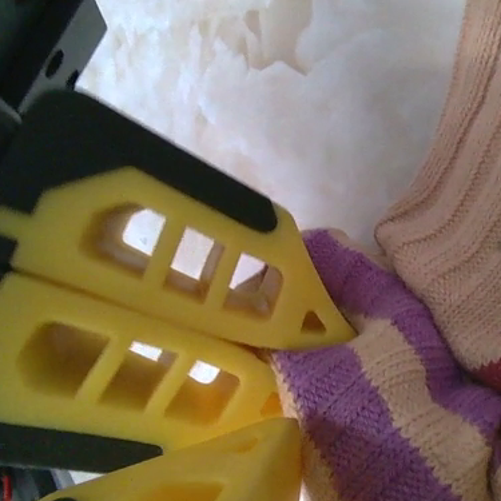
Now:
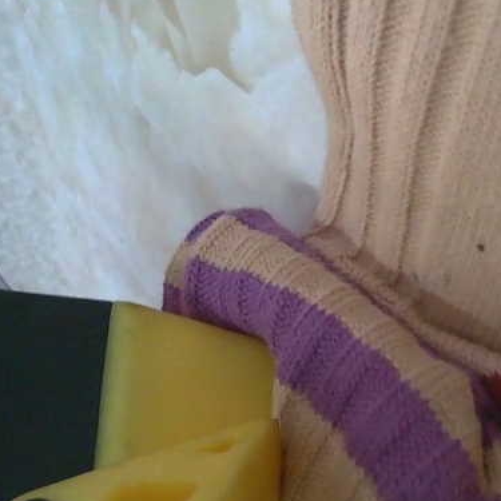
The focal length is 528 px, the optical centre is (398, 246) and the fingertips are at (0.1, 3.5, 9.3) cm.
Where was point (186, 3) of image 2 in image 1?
[268, 14]
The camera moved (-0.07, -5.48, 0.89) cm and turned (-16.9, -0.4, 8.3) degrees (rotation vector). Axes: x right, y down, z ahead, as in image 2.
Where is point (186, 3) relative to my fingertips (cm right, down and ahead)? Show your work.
In image 1: (268, 14)
Lens distortion: small
Without the rotation = (268, 14) rotated by (16.9, 0.4, -8.3) degrees = (195, -178)
Shift in y = -178 - 3 = -181 px
Pixels from centre = -178 - 246 = -424 px
Depth = (focal length * move down - pixels from centre * move ahead) / shift = (528 * (-5.48) - (-424) * 0.89) / (-181) = (-2893.44 - (-377.36)) / (-181) = -2516.08 / (-181) = 13.9 cm
Right of the camera ≈ -5.7 cm
Down from the camera ≈ -6.5 cm
From the fingertips = (right, down, depth) - fingertips = (-5.7, -6.5, 13.9) - (0.1, 3.5, 9.3) = (-5.8, -10.0, 4.6) cm
Is that point where the fingertips would close? no
